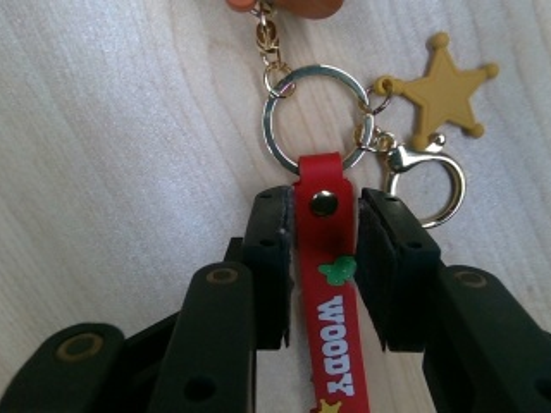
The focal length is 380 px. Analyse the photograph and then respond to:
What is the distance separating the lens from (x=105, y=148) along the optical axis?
108 millimetres

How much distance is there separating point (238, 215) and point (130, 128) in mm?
39

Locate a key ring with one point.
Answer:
(317, 117)

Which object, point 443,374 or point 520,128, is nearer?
point 443,374

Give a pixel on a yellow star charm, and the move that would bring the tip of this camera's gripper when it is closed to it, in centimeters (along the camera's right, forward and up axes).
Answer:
[445,92], offset (3.2, -1.1, 3.8)

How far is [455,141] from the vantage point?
0.10 metres

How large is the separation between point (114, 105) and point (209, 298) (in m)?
0.07

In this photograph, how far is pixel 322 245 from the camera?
0.09 meters

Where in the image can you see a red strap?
[326, 276]

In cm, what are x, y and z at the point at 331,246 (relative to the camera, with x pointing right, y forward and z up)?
(1.4, 9.1, -1.0)

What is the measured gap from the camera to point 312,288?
95mm

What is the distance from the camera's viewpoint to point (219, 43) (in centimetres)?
10.0

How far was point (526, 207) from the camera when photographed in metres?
0.11

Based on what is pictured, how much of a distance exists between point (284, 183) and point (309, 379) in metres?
0.07

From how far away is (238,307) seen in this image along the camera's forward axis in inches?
2.43

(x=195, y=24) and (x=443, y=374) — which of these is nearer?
(x=443, y=374)

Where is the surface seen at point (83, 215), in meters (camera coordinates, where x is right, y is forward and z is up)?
(-0.057, 0.113, -0.003)

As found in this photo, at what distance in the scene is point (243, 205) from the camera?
111 mm

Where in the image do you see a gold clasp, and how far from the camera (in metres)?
(424, 181), 0.108 metres

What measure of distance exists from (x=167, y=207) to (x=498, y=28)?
0.343ft

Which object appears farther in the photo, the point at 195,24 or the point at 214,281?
the point at 195,24
